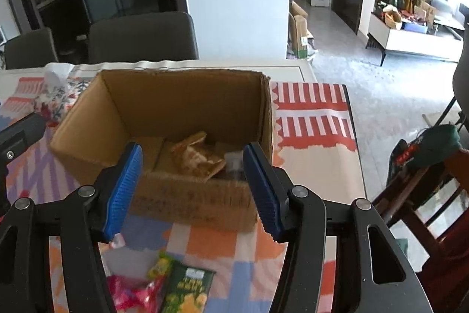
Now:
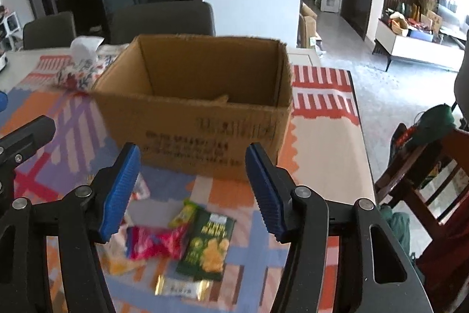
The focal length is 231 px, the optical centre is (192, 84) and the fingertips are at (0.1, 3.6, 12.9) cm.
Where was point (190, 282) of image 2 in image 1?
out of view
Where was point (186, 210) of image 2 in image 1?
[161, 262]
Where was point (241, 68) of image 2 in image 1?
[219, 103]
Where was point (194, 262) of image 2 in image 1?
out of view
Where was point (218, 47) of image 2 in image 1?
[192, 81]
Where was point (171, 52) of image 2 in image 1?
[138, 86]
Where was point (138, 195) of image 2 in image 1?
[114, 244]
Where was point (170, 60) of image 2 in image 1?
[138, 95]
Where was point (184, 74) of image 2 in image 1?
[156, 109]
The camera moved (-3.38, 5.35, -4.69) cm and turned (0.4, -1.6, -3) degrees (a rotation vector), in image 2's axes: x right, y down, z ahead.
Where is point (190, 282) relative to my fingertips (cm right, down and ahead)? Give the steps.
Same point in image 1: out of view, so can't triangulate
Depth by eye ≈ 18.8 cm
Right of the camera ≈ -0.3 cm
Down from the camera ≈ 22.1 cm
Offset = (right, down, depth) − fingertips = (-0.3, 22.1, 18.8) − (0.1, 3.6, 12.9) = (-0.4, 18.5, 5.9) cm
Between the fingers? no
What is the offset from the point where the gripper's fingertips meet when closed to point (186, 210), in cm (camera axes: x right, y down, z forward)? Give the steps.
Same point in image 1: (161, 262)
Lens distortion: too large to triangulate
Depth by eye ≈ 25.9 cm
Right of the camera ≈ -0.8 cm
Down from the camera ≈ 15.7 cm
Offset = (right, down, depth) − fingertips = (-0.8, 15.7, 25.9) − (0.1, 3.6, 12.9) = (-0.9, 12.1, 13.0) cm
Between the fingers? no
